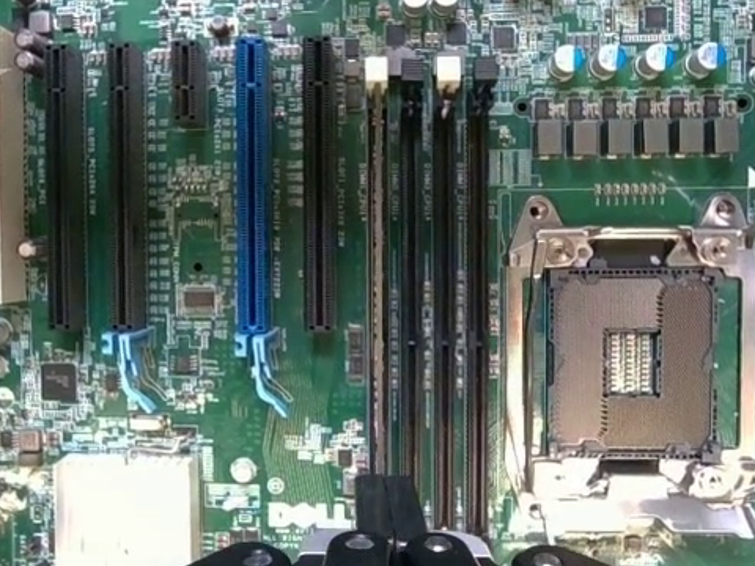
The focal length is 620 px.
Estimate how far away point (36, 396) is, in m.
0.204
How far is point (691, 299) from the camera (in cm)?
18.8
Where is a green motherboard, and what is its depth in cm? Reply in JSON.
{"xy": [467, 135], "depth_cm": 19.1}
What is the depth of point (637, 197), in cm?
19.1
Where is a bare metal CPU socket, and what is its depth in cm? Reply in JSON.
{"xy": [631, 332], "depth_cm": 19.1}
